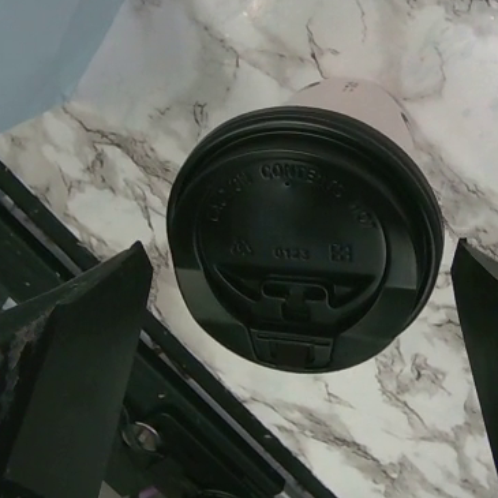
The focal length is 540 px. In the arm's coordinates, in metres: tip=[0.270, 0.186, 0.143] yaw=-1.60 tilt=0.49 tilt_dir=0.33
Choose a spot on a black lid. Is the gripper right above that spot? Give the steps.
Black lid: at (295, 203)
Spot straight below the gripper: (308, 238)
Gap right in the image ≈ -0.003 m
Gap up in the image ≈ 0.012 m
Image right, in the arm's axes = (cos(yaw), sin(yaw)) = (cos(-1.60), sin(-1.60)) = (-0.029, -1.000)
Image up, in the arm's axes = (-sin(yaw), cos(yaw)) = (1.000, -0.029)
Move = gap right × image right + gap up × image up = -0.003 × (-0.029, -1.000) + 0.012 × (1.000, -0.029) = (0.012, 0.003) m
New position = tip + move = (0.270, 0.186) + (0.012, 0.003) = (0.282, 0.189) m
Distance to move = √(0.012² + 0.003²) = 0.012 m
Lined up (within 0.02 m)? 0.012 < 0.02, so yes
